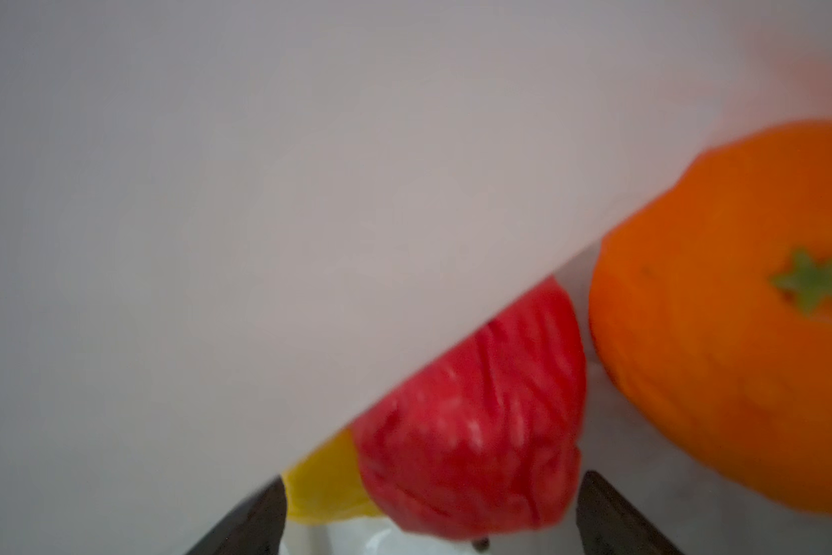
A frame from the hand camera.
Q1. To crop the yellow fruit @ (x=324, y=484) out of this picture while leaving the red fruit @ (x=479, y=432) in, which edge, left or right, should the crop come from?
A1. left

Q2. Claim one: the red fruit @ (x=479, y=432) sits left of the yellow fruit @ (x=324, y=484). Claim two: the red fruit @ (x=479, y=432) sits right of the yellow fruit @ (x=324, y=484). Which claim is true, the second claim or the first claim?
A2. the second claim

